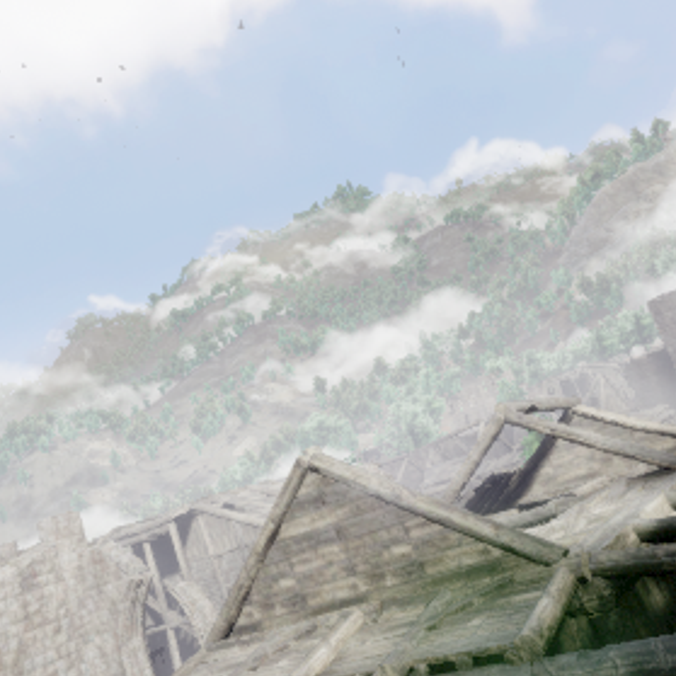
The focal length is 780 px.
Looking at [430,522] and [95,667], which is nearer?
[430,522]

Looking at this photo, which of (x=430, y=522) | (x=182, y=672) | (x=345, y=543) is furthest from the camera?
(x=182, y=672)

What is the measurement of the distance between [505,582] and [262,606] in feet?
19.9

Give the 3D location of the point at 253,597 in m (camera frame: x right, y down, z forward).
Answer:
(-1.80, 5.61, 16.43)

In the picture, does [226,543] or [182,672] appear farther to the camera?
[226,543]

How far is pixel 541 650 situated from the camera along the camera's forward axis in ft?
34.1

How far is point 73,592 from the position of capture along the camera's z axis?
3151 centimetres

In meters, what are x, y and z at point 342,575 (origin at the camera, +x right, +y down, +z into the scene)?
(0.10, 4.69, 14.99)

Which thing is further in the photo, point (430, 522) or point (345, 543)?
point (345, 543)

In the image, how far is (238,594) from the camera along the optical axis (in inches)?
650

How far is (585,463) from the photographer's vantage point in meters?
26.1

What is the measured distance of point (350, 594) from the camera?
14912mm

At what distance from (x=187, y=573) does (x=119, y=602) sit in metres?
10.7

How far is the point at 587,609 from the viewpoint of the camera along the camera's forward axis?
12.0m

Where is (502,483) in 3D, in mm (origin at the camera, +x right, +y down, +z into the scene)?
(5725, 5149, 26745)

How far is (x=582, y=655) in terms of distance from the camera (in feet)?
33.1

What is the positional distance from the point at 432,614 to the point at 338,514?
2906 mm

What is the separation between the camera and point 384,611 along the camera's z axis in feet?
46.6

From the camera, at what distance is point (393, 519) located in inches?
560

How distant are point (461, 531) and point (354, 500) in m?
2.28

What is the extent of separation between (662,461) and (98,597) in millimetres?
22740

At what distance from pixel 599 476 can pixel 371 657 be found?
51.4 feet

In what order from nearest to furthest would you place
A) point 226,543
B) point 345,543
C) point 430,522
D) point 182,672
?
1. point 430,522
2. point 345,543
3. point 182,672
4. point 226,543
